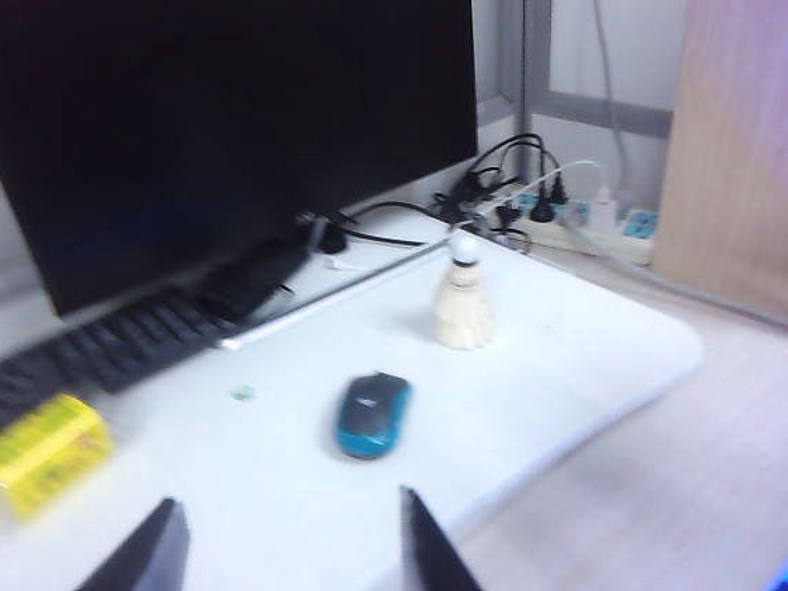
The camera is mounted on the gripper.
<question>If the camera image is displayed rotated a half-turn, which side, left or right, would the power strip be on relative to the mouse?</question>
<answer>left</answer>
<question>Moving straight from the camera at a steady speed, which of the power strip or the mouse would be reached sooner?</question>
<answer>the mouse</answer>
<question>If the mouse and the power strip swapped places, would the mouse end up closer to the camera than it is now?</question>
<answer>no</answer>
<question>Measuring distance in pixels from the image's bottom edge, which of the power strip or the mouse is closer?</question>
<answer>the mouse</answer>
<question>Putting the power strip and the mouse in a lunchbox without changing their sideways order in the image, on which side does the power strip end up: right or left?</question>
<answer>right</answer>
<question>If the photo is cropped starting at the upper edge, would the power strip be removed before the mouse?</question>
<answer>yes</answer>
